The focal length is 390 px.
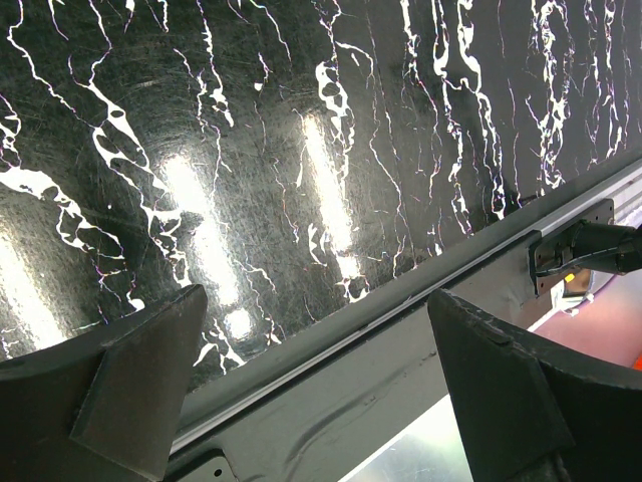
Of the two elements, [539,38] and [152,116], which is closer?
[152,116]

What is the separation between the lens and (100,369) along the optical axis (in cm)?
7.7

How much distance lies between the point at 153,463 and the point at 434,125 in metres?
0.358

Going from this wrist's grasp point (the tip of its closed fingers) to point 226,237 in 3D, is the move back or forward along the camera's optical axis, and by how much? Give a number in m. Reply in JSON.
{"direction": "forward", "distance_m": 0.138}

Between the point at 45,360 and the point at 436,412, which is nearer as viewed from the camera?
the point at 45,360

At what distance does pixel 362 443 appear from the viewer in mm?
386

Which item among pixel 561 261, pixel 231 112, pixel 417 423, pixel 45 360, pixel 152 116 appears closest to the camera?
pixel 45 360

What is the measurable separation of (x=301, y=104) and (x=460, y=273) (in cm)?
25.8

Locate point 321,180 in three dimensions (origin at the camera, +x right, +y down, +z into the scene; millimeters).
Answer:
(-1, -53, 321)

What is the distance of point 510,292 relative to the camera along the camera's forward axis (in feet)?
1.563

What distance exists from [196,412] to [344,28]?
0.324 meters

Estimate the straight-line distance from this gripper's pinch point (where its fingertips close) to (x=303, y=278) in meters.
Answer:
0.178

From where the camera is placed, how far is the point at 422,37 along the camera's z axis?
0.352 metres

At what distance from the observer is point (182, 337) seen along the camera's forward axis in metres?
0.122

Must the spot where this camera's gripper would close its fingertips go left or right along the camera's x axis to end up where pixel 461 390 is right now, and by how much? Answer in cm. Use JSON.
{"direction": "right", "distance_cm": 4.4}

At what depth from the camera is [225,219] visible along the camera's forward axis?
28.5 cm

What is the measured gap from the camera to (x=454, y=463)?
0.471 m

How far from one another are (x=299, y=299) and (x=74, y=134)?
0.196m

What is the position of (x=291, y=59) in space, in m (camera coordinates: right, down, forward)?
(-0.023, -0.139, 0.292)

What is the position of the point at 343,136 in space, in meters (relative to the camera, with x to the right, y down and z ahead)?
(0.018, -0.090, 0.326)

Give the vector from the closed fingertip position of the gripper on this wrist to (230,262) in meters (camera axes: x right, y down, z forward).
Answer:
(-0.067, -0.006, 0.143)

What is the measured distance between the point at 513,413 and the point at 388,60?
32.0 centimetres

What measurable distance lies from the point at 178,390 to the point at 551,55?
0.529m

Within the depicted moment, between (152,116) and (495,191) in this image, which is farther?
(495,191)

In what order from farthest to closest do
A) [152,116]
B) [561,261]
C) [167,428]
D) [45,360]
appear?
1. [561,261]
2. [152,116]
3. [167,428]
4. [45,360]

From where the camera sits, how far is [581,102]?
1.647 ft

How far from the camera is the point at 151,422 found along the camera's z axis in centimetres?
10.2
